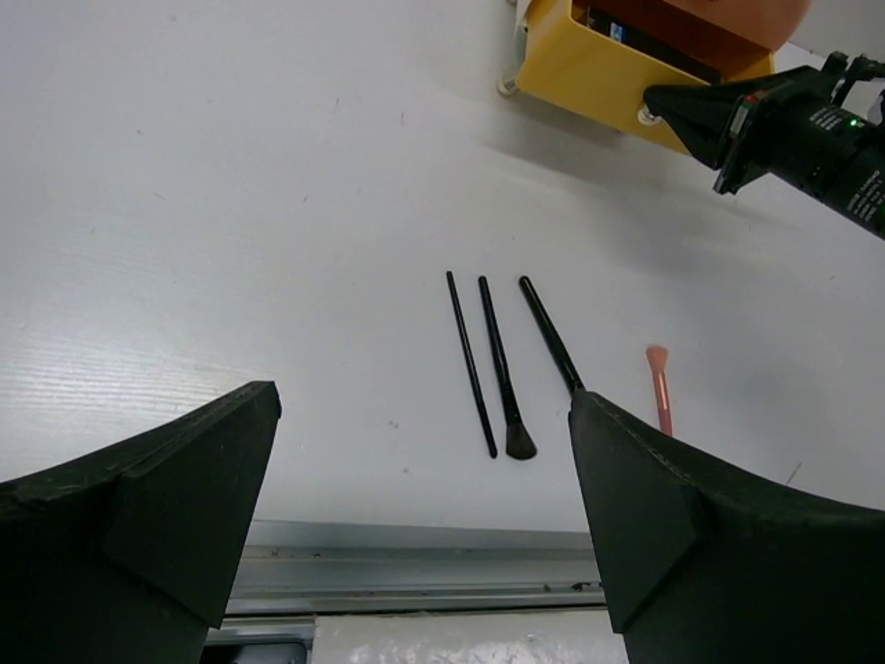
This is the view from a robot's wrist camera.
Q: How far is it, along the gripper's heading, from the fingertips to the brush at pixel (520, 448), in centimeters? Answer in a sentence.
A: Only counting the approach direction, the brush at pixel (520, 448) is forward of the fingertip plane by 15.4 centimeters.
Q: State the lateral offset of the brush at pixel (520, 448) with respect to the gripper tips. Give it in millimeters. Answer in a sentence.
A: Taken left-right from the claw, the brush at pixel (520, 448) is located 76 millimeters right.
